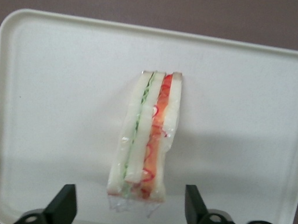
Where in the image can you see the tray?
(55, 92)

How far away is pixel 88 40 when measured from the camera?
0.867 feet

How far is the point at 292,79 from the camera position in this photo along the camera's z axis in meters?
0.266

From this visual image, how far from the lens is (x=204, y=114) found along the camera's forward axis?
272 mm

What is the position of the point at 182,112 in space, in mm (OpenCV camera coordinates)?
(40, 1, 272)

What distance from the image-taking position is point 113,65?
10.51 inches

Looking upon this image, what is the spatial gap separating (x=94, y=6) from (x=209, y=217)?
0.248 meters

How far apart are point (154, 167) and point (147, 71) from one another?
12.0 cm

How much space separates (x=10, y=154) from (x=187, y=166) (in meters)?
0.222

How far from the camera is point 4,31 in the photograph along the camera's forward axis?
0.260 meters

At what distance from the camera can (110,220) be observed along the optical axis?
0.287m

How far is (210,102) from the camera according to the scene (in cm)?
27.0

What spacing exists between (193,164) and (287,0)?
217 millimetres

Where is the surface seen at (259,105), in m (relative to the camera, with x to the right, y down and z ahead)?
(0.132, -0.007, 0.270)

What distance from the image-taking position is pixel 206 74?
267 millimetres
